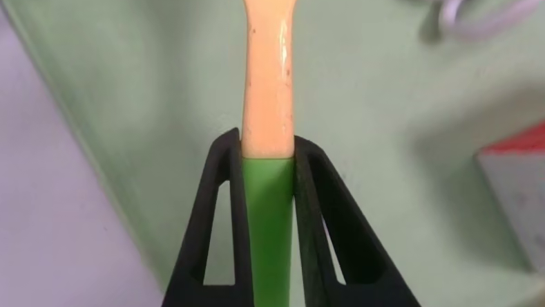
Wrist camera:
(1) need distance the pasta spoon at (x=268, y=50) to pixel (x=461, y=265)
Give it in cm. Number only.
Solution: 13.2
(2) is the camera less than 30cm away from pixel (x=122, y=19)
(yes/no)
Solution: Yes.
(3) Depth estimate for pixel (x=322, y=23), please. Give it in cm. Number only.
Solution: 19.0
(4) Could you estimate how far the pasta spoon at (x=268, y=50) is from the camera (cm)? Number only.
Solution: 11.3
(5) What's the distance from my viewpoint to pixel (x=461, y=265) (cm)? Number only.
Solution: 19.1
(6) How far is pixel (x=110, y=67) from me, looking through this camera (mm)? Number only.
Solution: 191
